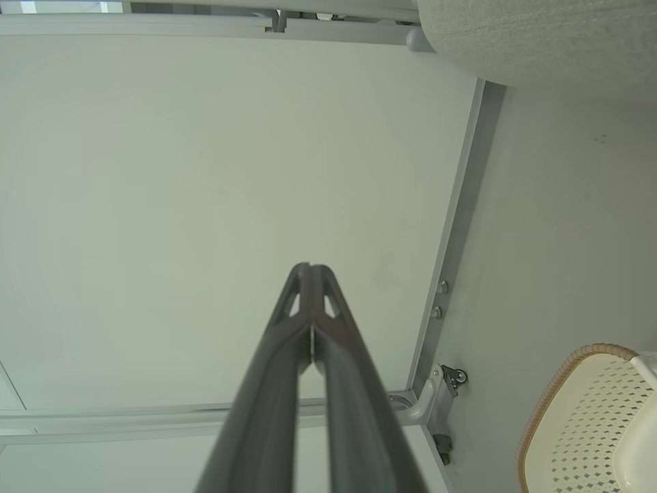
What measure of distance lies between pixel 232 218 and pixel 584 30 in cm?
63.8

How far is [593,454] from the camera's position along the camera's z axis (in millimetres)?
436

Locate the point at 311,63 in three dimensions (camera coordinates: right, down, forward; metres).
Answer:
(-0.029, -0.333, 0.602)

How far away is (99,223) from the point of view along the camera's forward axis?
668 mm

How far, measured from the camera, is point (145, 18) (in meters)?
0.529

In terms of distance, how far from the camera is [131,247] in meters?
0.705

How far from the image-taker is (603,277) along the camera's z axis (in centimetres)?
49.8

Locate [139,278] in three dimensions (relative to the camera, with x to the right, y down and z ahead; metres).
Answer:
(-0.437, 0.075, 0.741)

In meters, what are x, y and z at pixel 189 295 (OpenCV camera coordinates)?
(-0.333, 0.120, 0.782)

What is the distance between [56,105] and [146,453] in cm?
79.5

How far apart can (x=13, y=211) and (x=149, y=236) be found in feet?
0.909

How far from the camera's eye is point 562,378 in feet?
1.288

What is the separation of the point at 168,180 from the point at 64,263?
0.316 m

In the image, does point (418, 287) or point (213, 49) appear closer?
point (213, 49)

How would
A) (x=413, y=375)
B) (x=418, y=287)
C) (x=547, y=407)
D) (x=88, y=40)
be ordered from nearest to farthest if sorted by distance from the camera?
(x=547, y=407) → (x=88, y=40) → (x=418, y=287) → (x=413, y=375)

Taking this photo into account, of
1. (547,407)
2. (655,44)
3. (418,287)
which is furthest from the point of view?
(418,287)

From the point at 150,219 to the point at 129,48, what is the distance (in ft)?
1.062

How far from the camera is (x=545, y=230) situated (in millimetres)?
606

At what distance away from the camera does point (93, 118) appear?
1.904ft

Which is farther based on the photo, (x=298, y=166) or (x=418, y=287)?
(x=418, y=287)

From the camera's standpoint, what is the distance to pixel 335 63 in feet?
1.995

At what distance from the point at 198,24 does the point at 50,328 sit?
0.779 metres

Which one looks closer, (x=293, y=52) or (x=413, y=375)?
(x=293, y=52)
